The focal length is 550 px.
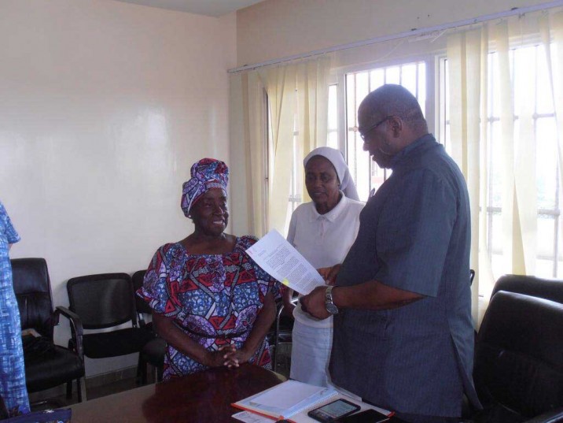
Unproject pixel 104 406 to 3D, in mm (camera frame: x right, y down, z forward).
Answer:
(-545, 600, 1688)

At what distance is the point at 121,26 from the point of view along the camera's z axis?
4.55 metres

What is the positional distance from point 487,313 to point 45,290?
3042 mm

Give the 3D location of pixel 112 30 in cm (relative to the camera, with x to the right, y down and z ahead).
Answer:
(-139, -149, 451)

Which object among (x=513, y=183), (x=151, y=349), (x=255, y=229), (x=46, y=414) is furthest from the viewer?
(x=255, y=229)

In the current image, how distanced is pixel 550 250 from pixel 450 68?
1.28 m

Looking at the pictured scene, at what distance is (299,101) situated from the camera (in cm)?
457

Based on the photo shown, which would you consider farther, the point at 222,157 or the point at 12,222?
the point at 222,157

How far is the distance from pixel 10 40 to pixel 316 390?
11.8ft

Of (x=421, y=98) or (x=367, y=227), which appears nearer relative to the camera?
(x=367, y=227)

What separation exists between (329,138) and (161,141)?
151cm

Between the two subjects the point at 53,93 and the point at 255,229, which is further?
the point at 255,229

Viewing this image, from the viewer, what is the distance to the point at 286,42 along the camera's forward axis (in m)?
4.82

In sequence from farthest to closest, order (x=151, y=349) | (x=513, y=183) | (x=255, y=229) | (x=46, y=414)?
(x=255, y=229), (x=151, y=349), (x=513, y=183), (x=46, y=414)

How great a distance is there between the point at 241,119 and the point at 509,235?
2820 millimetres

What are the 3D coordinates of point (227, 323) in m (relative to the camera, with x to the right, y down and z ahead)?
(-0.20, 0.42, 2.07)

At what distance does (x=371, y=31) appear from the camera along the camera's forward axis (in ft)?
13.4

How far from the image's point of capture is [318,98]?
4.38 metres

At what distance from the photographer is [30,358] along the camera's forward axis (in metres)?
3.46

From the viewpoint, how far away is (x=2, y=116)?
3994mm

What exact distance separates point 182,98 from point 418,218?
3.84 metres

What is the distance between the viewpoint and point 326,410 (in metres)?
1.53

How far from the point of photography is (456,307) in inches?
64.1
